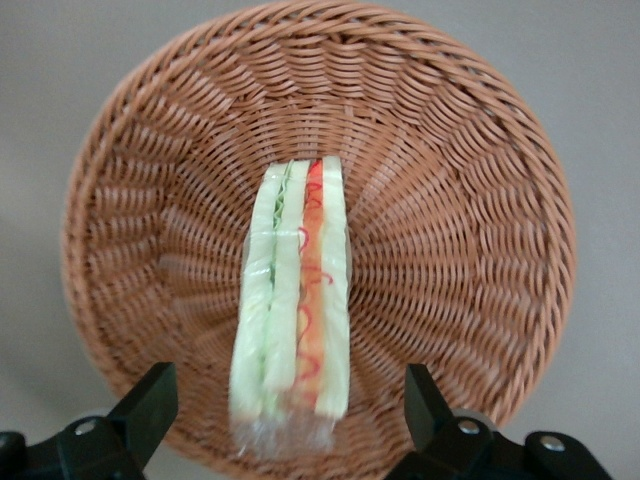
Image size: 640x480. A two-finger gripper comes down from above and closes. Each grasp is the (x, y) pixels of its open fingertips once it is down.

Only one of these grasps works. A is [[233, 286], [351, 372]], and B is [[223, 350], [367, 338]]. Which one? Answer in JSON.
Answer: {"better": "B", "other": "slips"}

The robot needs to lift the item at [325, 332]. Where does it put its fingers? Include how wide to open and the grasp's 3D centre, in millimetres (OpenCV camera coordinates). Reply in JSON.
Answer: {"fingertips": [[223, 339], [365, 319]], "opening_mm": 67, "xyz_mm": [-14, 39, 178]}

